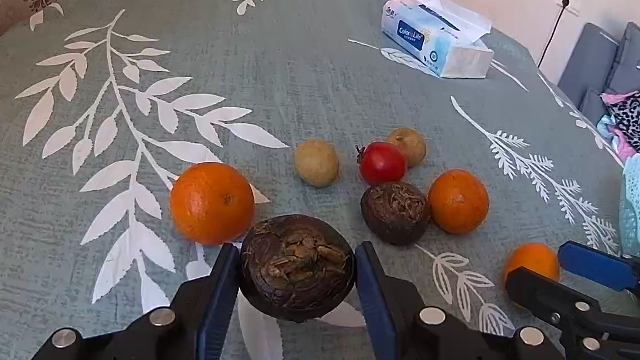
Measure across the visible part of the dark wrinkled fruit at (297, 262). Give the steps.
Real size ~ 3.8 cm
Opposite edges: (295, 322), (300, 214)
Size in pixels = sqrt((300 - 295)**2 + (322 - 214)**2) = 108 px
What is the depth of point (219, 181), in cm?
14.7
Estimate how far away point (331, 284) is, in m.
0.107
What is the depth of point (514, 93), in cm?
37.3
